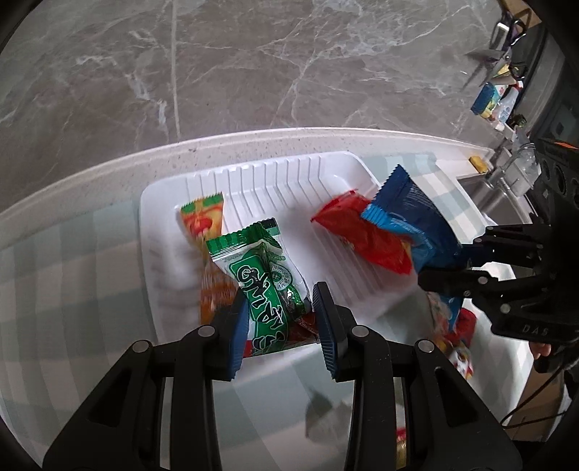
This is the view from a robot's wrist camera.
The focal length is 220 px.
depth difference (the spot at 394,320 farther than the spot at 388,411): 18.9cm
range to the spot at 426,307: 24.1cm
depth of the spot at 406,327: 22.1cm
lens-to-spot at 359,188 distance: 32.7cm
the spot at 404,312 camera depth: 23.5cm
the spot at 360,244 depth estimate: 25.2cm
